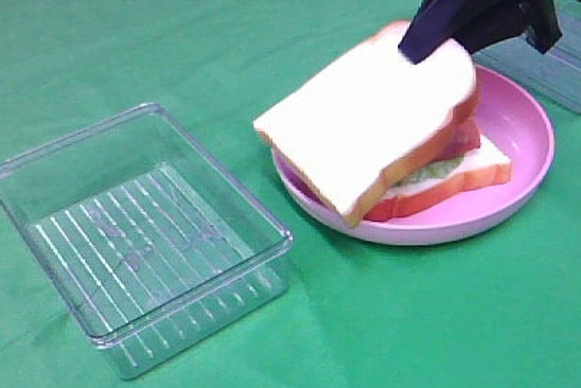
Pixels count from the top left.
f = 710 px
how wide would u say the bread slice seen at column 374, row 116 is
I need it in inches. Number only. 3.7
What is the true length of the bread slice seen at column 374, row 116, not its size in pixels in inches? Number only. 5.2
